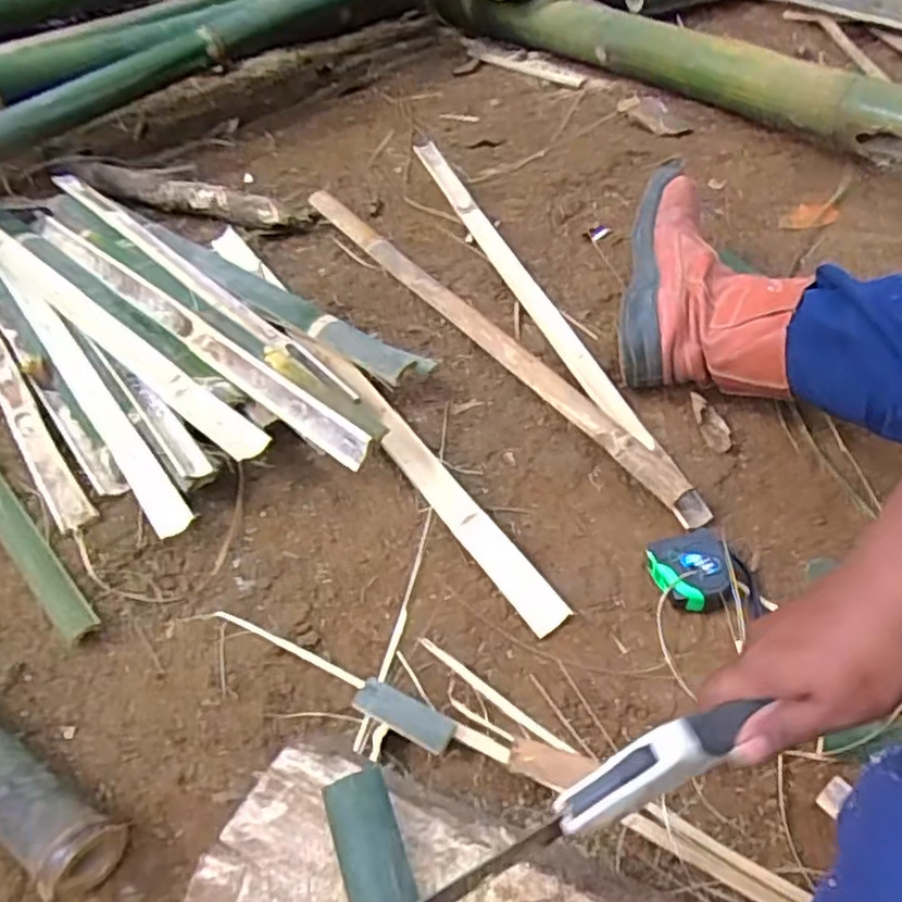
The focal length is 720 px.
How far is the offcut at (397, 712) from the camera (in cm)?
57.4
